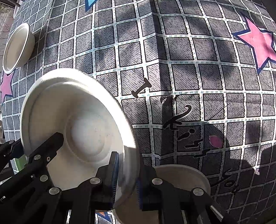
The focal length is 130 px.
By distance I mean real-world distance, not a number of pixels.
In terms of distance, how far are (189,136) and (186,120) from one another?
0.081ft

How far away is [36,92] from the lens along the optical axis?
0.116m

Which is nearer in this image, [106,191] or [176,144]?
[106,191]

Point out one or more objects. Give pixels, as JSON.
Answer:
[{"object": "plate", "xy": [181, 181]}]

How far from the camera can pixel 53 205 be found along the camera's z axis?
46 mm

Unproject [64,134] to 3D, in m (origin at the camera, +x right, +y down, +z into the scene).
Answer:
(-0.101, 0.030, 0.163)

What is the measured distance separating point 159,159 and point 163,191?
13.1 cm

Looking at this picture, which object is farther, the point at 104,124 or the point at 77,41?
the point at 77,41

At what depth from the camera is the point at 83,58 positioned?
0.219 meters

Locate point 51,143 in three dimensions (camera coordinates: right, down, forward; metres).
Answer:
(-0.100, 0.036, 0.129)

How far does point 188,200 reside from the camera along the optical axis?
6.2 centimetres

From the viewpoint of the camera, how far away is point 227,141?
177 mm

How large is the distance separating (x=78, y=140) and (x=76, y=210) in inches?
4.98

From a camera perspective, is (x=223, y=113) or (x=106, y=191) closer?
(x=106, y=191)

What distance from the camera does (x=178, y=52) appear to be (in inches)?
7.33

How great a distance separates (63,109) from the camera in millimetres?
147

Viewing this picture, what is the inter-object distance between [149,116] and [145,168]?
10.8 centimetres

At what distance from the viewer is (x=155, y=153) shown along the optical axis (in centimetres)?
19.6
